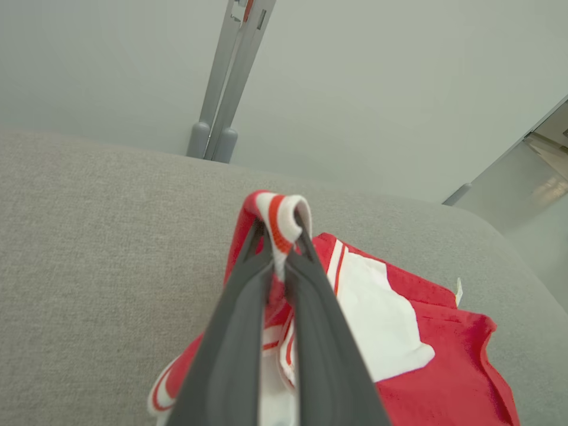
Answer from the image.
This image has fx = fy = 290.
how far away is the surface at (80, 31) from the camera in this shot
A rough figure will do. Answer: 46 cm
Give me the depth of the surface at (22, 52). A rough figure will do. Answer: 45 cm
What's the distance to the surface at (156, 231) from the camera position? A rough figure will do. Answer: 27 cm
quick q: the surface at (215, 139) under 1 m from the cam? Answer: yes
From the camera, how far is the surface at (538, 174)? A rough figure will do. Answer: 315 cm
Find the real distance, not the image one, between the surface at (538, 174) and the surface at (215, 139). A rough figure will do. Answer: 381 cm
